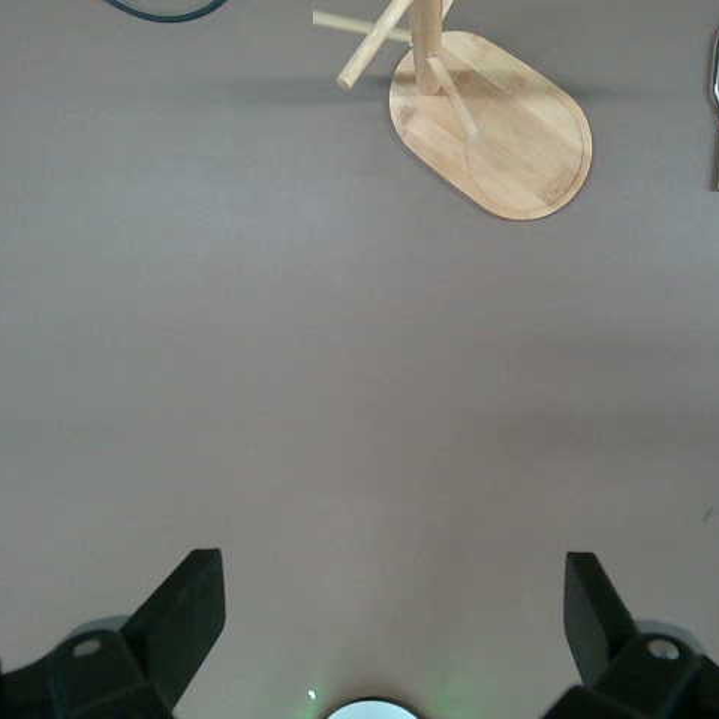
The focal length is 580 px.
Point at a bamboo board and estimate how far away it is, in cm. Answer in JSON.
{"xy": [526, 164], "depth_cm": 58.9}
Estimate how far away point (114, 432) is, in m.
0.649
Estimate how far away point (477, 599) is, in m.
0.683
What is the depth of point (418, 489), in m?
0.659
